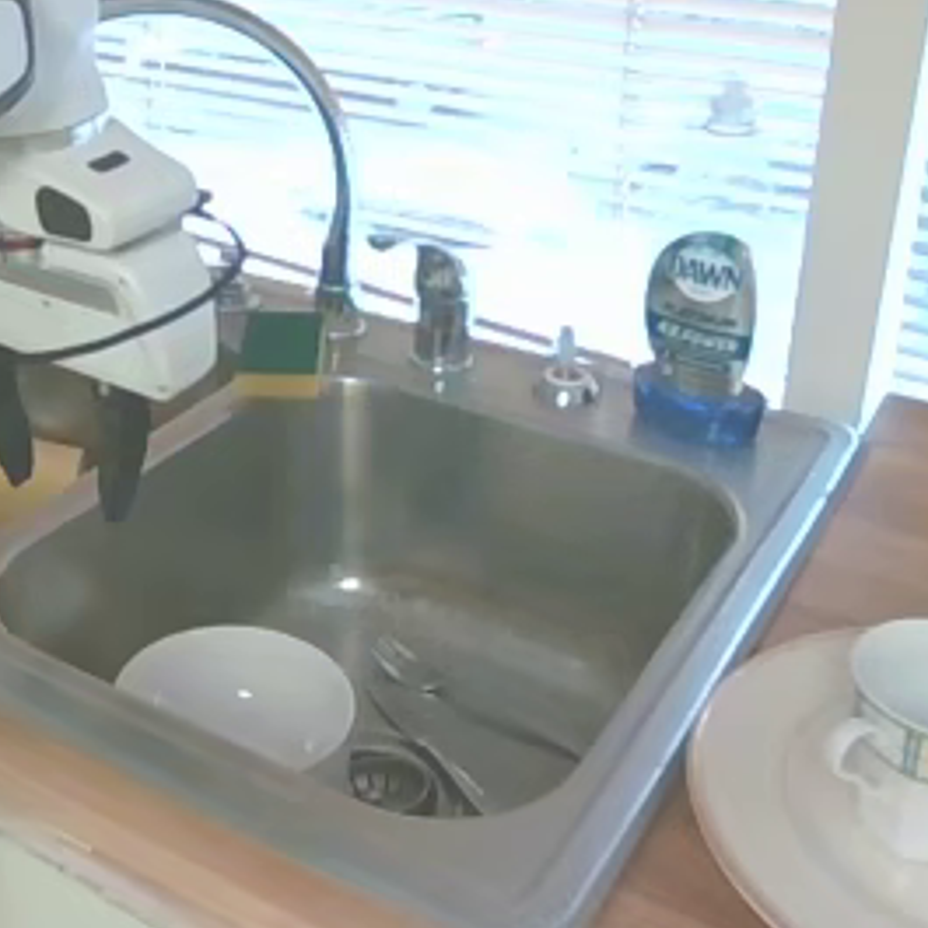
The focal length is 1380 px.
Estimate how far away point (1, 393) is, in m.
0.746
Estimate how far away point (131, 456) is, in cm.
70.4
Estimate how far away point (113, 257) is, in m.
0.617
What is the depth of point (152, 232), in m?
0.621
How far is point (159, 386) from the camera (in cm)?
64.3
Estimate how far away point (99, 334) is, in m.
0.655
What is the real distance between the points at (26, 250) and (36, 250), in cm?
0.5
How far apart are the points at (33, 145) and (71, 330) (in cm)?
9.6
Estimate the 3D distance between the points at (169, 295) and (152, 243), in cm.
2.6
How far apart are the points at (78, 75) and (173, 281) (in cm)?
10.3
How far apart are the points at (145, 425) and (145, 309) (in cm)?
10.0
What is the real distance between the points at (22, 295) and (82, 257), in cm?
6.8
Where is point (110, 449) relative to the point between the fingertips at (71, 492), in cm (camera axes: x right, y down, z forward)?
2.8, -2.7, -5.6
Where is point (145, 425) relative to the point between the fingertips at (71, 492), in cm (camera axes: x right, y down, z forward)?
4.6, -3.9, -5.2
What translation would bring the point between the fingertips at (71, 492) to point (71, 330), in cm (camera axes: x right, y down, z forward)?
1.4, -8.7, -8.7
